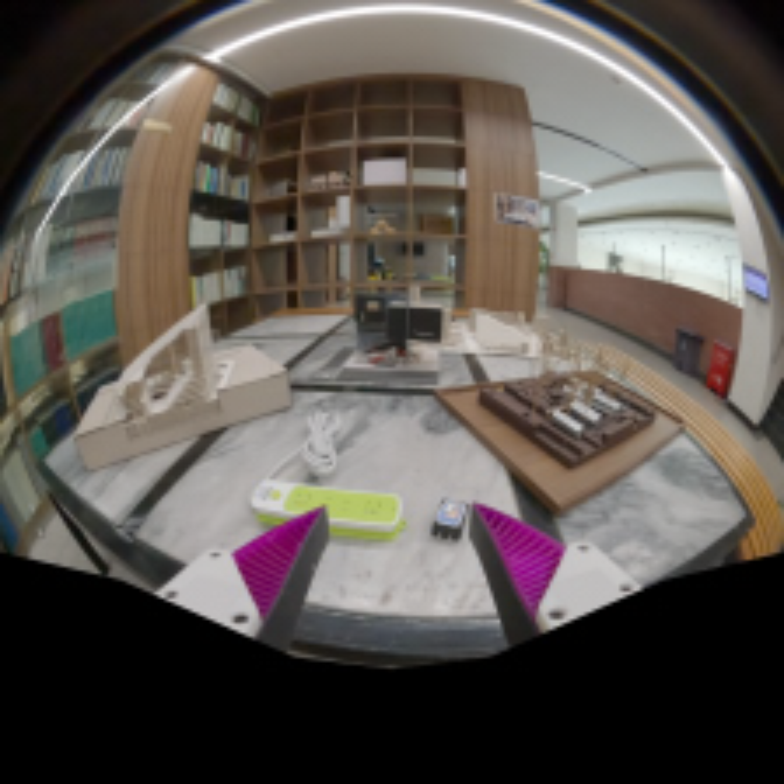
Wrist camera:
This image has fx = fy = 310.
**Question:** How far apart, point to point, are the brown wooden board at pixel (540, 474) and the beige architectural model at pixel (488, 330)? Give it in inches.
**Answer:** approximately 35.2 inches

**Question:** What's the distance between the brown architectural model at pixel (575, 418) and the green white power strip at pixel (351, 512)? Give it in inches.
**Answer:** approximately 18.5 inches

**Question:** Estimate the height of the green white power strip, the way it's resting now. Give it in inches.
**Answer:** approximately 1.2 inches

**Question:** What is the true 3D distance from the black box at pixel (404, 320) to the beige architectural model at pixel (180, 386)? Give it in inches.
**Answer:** approximately 23.5 inches

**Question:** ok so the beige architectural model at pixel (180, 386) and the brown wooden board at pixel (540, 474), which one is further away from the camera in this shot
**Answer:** the beige architectural model

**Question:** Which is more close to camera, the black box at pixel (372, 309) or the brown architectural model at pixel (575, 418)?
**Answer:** the brown architectural model

